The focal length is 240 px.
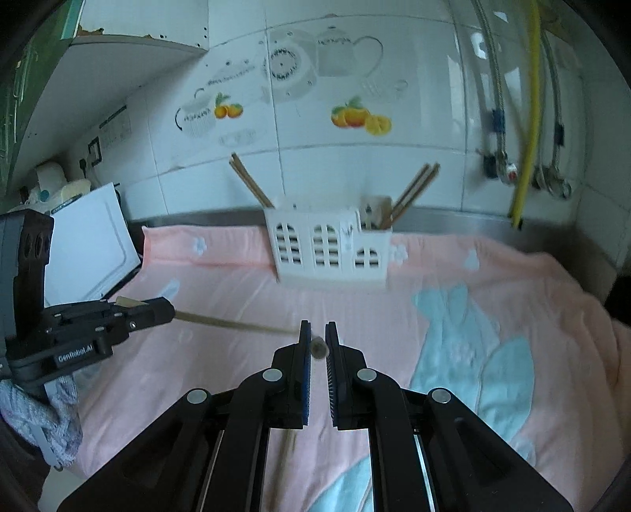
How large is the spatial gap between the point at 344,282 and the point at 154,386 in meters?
0.332

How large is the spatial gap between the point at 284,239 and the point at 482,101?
42.0 cm

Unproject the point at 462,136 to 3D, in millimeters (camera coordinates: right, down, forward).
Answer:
(247, -221, 308)

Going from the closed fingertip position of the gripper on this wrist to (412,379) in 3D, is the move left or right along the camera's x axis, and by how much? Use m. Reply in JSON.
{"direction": "right", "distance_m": 0.112}

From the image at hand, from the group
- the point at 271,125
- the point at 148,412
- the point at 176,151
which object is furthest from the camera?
the point at 176,151

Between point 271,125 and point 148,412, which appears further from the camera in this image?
point 271,125

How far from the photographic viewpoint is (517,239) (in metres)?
0.342

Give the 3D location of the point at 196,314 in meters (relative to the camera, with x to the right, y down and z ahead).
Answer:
(-0.201, 0.078, 0.374)

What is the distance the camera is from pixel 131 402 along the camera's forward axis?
22.2cm

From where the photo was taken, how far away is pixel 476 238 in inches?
14.30

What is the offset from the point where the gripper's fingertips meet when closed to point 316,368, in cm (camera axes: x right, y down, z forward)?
(0.1, 8.5, 14.7)

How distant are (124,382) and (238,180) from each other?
0.419 m

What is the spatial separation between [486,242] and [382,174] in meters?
0.226

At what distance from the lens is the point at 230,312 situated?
37.4 cm

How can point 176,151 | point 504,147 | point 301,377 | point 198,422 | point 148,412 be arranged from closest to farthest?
point 198,422
point 301,377
point 148,412
point 504,147
point 176,151

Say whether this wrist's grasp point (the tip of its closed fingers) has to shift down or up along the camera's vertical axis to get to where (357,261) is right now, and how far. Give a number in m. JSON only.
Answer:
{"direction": "up", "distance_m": 0.047}

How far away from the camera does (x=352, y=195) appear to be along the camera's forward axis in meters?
0.417

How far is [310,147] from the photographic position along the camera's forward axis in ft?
1.262

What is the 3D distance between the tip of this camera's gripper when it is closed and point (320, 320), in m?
0.221

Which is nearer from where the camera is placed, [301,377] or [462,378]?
[301,377]

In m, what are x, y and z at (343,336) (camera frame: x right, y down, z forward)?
(0.039, 0.093, 0.316)

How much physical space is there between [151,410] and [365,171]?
48.6 centimetres

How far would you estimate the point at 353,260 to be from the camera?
1.209 feet

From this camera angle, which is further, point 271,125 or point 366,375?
point 271,125

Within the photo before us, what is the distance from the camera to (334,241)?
355 millimetres

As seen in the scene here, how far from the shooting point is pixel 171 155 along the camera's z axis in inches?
17.27

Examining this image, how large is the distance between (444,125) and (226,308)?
47.7 cm
